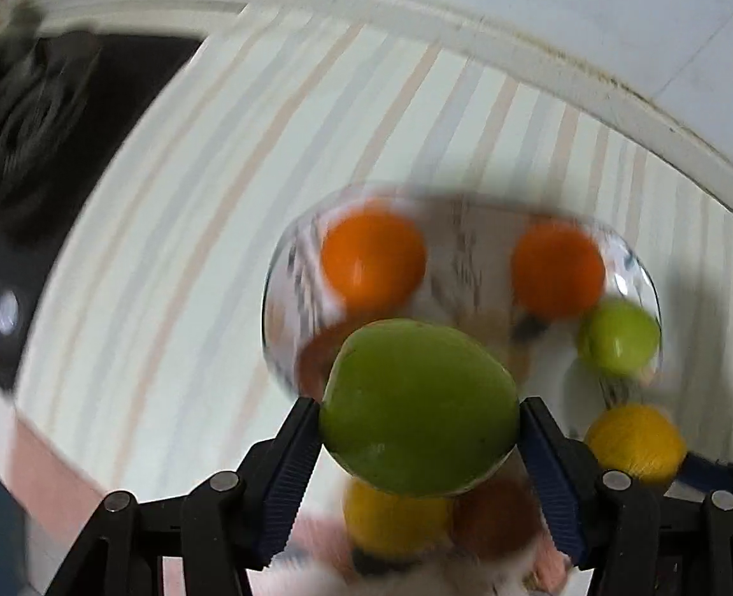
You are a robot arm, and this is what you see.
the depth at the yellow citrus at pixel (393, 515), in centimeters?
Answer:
In camera coordinates, the yellow citrus at pixel (393, 515) has a depth of 17.8 centimeters.
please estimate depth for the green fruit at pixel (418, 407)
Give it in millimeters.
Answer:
The distance from the camera to the green fruit at pixel (418, 407) is 93 millimeters.
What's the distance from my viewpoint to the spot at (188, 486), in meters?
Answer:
The depth of the spot at (188, 486) is 0.232 meters.
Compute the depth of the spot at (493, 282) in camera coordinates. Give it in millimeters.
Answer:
The estimated depth of the spot at (493, 282) from the camera is 255 millimeters.
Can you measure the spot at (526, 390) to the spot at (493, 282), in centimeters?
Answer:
From the spot at (526, 390) to the spot at (493, 282) it is 7.7 centimeters.
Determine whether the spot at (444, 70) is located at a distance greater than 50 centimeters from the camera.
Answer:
No.
